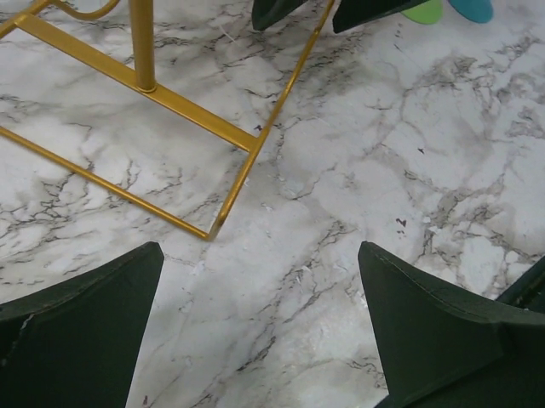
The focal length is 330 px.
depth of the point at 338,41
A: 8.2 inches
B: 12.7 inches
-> B
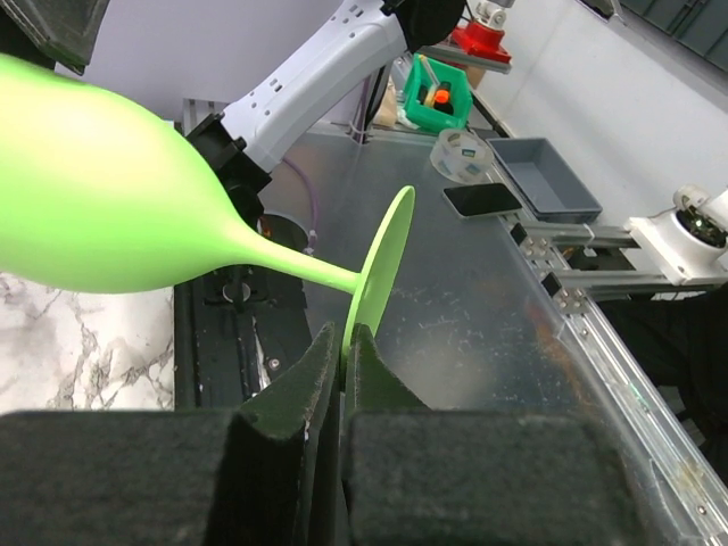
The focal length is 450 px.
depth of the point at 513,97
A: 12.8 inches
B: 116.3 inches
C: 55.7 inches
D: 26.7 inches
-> B
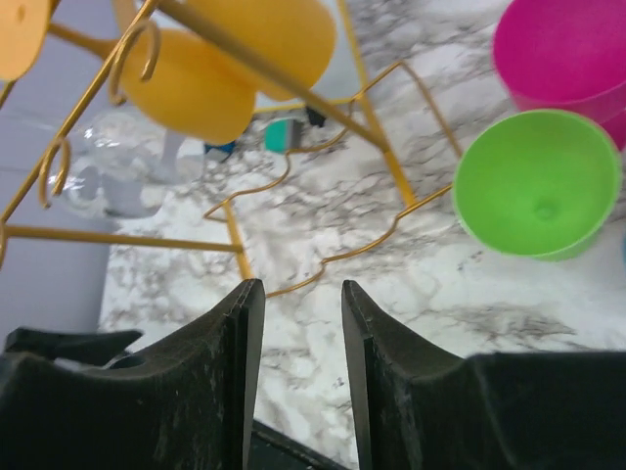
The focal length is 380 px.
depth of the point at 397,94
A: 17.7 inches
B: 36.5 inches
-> A
